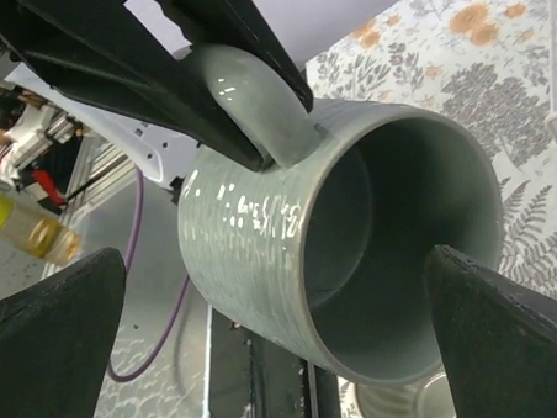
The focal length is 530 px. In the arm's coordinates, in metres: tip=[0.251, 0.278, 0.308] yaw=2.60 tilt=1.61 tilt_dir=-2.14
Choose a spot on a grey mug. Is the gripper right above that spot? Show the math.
Grey mug: at (341, 243)
Going straight down, the gripper lands at: (285, 260)
Offset right in the image ≈ -0.022 m, ignoring height (the point only appears right of the landing spot because of the viewpoint)
Offset up in the image ≈ 0.056 m
Image right, in the arm's axes = (cos(yaw), sin(yaw)) = (cos(2.60), sin(2.60)) = (-0.857, 0.516)
Image up, in the arm's axes = (-sin(yaw), cos(yaw)) = (-0.516, -0.857)
Move = offset right · image right + offset up · image up = -0.022 · (-0.857, 0.516) + 0.056 · (-0.516, -0.857) = (-0.010, -0.059) m
New position = tip + move = (0.251, 0.278) + (-0.010, -0.059) = (0.241, 0.219) m
Length of the move = √((-0.010)² + (-0.059)²) = 0.060 m
Lined up (within 0.02 m)? 0.060 ≥ 0.02, so no
